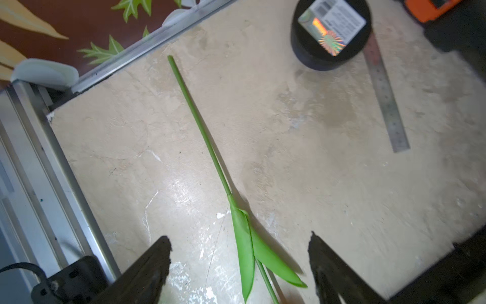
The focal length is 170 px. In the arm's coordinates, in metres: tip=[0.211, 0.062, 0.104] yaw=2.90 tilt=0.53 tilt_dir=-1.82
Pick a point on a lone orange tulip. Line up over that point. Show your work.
Lone orange tulip: pixel (199, 126)
Spot straight below the gripper: (241, 202)
Gap right in the image: about -0.047 m
Gap up in the image: about 0.080 m
Image right, in the arm's axes = (cos(yaw), sin(yaw)) = (cos(2.90), sin(2.90)) = (-0.971, 0.239)
Image up, in the arm's axes = (-sin(yaw), cos(yaw)) = (-0.239, -0.971)
Move = gap right * image right + gap up * image up = -0.047 * (-0.971, 0.239) + 0.080 * (-0.239, -0.971) = (0.027, -0.089) m
Goal = tip + move = (0.211, 0.062) + (0.027, -0.089) = (0.238, -0.027) m
Length of the move = sqrt(0.027^2 + (-0.089)^2) = 0.093 m
Lined up to begin with (within 0.02 m)? 0.093 >= 0.02, so no
